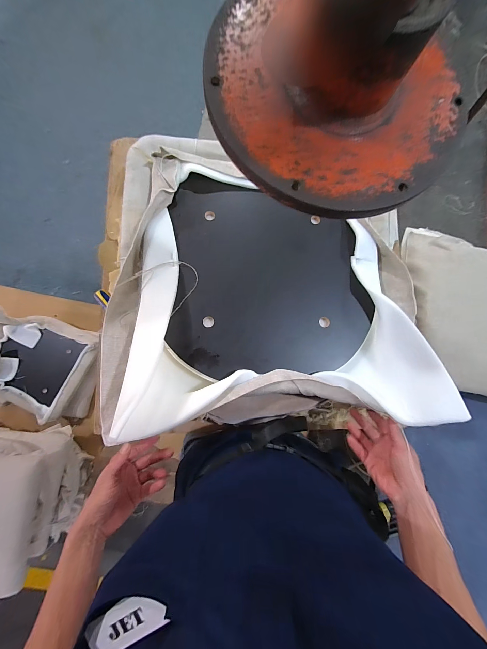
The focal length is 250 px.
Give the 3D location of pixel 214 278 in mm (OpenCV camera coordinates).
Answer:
(-56, -90, 485)

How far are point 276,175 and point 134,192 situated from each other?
49.7 centimetres

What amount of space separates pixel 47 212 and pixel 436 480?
2.45 m

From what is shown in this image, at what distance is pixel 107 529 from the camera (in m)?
0.38

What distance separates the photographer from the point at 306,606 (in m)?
0.17

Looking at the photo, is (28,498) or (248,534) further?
(28,498)

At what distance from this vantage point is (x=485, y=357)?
2.747ft

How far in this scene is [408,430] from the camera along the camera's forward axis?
875mm

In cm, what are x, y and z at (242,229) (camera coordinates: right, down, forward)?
(-0.2, -19.7, 51.8)

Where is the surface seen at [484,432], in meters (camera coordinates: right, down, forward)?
(0.869, 0.391, 0.901)

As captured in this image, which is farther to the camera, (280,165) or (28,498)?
(28,498)

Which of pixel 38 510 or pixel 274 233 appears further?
pixel 38 510

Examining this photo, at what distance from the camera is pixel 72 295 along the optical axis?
1665mm

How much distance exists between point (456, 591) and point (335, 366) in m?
0.31

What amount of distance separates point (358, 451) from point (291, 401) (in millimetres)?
143

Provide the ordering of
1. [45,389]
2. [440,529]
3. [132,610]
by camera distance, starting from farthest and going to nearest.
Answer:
[45,389]
[440,529]
[132,610]

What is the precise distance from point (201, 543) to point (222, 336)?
0.977 feet

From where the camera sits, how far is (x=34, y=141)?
5.161 ft

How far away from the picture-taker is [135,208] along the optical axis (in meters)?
0.51

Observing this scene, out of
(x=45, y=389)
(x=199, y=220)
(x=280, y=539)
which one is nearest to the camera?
(x=280, y=539)

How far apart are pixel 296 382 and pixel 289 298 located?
6.54 inches

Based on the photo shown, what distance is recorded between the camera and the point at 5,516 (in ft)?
3.18

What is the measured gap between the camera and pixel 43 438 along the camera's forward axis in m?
1.07
